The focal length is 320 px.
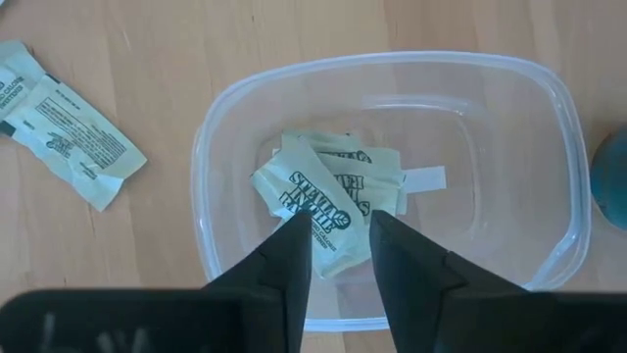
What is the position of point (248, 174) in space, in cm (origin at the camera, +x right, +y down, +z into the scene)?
(-3.2, -0.1, 15.7)

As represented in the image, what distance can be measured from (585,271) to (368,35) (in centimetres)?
17.0

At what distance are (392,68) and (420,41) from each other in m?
0.02

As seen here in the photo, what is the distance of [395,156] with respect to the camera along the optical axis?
0.15 metres

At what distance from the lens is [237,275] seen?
6.1cm

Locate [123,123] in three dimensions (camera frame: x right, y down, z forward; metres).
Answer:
(-0.092, -0.025, 0.154)

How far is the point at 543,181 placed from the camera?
0.552ft

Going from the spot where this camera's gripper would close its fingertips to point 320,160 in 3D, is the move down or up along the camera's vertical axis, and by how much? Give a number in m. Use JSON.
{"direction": "up", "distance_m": 0.025}

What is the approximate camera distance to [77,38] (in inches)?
6.03

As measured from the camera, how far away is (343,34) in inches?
6.41

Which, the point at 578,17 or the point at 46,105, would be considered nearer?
the point at 46,105

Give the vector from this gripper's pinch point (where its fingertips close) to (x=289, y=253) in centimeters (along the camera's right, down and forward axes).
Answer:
(-1.6, -0.1, -3.8)

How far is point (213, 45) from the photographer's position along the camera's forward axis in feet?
0.52

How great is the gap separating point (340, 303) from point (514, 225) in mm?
100

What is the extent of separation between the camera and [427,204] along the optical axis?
0.16 meters

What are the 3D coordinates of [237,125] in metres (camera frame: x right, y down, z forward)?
(-0.038, -0.025, 0.157)

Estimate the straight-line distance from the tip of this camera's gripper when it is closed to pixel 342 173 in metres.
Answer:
0.04

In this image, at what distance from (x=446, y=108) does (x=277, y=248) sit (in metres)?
0.13

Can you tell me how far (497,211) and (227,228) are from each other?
5.43 inches

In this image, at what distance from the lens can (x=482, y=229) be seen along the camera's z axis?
6.48 inches

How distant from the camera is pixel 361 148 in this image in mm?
149

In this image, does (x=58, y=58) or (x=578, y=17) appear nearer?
(x=58, y=58)

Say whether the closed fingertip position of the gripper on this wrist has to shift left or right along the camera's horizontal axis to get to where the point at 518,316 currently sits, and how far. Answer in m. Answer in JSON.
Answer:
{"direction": "right", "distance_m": 0.017}

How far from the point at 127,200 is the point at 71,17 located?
0.305ft
